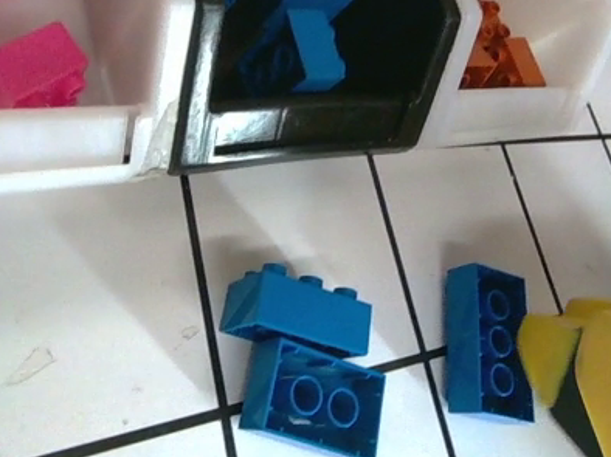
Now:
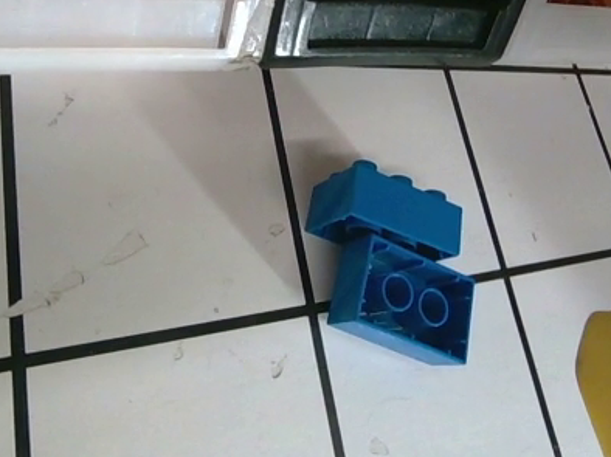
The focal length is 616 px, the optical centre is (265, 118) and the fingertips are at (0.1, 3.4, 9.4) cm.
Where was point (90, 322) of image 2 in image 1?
out of view
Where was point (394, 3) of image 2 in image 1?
[303, 105]
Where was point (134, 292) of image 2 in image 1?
[39, 410]
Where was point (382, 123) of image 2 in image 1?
[301, 213]
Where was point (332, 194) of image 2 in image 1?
[242, 299]
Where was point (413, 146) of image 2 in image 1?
[332, 234]
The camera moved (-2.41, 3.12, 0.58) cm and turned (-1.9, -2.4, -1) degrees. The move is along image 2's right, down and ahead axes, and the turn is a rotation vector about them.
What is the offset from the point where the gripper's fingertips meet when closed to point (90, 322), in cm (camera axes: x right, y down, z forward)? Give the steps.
Match in image 1: out of view, so can't triangulate
Depth by eye ≈ 18.9 cm
Right of the camera = (x − centre x) × depth ÷ focal length = (90 − 265) × 18.9 ÷ 616 = -5.4 cm
Down from the camera = (y − centre y) × depth ÷ focal length = (322 − 118) × 18.9 ÷ 616 = 6.3 cm
From the fingertips = (right, down, depth) − fingertips = (-5.4, 6.3, 18.9) − (0.1, 3.4, 9.4) = (-5.5, 2.9, 9.5) cm
Would closing now pinch that exact spot? no
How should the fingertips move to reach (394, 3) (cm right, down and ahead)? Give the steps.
Match in image 1: (303, 105)
Lens distortion: small
Without the rotation = (303, 105) rotated by (1.9, 2.4, 1) degrees = (329, 85)
Parallax in y = 85 − 3 = 82 px
Pixels from centre = 85 − 118 = -33 px
Depth = (focal length × move down − pixels from centre × move ahead) ÷ parallax = (616 × 3.12 − (-33) × 0.58) ÷ 82 = (1921.92 − (-19.14)) ÷ 82 = 1941.06 ÷ 82 = 23.7 cm
Right of the camera = (x − centre x) × depth ÷ focal length = (394 − 265) × 23.7 ÷ 616 = 5.0 cm
Down from the camera = (y − centre y) × depth ÷ focal length = (3 − 118) × 23.7 ÷ 616 = -4.4 cm
From the fingertips = (right, down, depth) − fingertips = (5.0, -4.4, 23.7) − (0.1, 3.4, 9.4) = (4.9, -7.8, 14.3) cm
Would closing now pinch that exact spot? no
